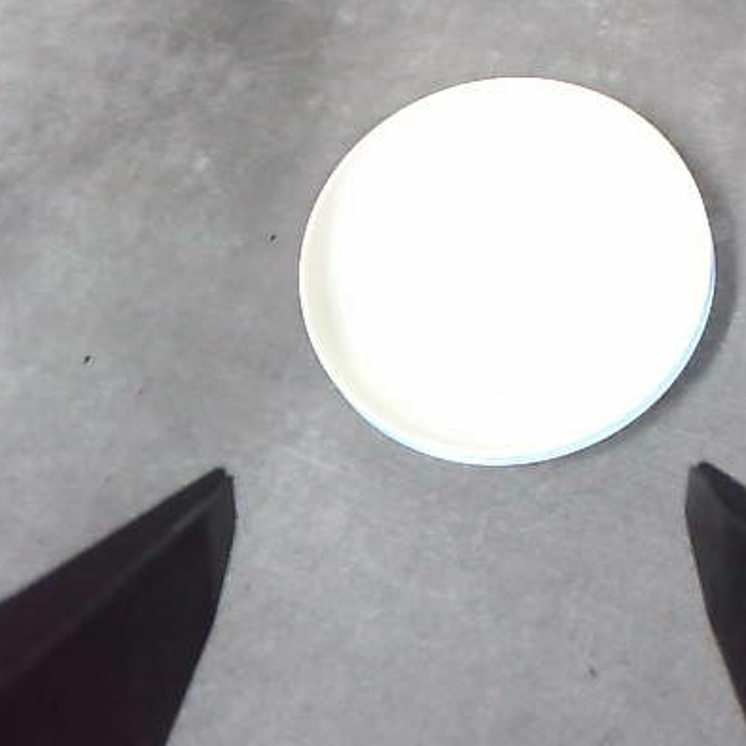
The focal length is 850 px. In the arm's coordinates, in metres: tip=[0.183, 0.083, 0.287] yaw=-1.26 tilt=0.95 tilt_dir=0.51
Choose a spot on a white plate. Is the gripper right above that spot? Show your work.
White plate: at (508, 269)
Going straight down, the gripper lands at: (630, 703)
Error right in the image ≈ -0.041 m
Error up in the image ≈ 0.200 m
Image right, in the arm's axes = (cos(yaw), sin(yaw)) = (cos(-1.26), sin(-1.26)) = (0.306, -0.952)
Image up, in the arm's axes = (-sin(yaw), cos(yaw)) = (0.952, 0.306)
Move = error right × image right + error up × image up = -0.041 × (0.306, -0.952) + 0.200 × (0.952, 0.306) = (0.178, 0.100) m
Target = tip + move = (0.183, 0.083) + (0.178, 0.100) = (0.361, 0.183) m
Length of the move = √(0.178² + 0.100²) = 0.204 m
Lined up (within 0.02 m)? 0.204 ≥ 0.02, so no
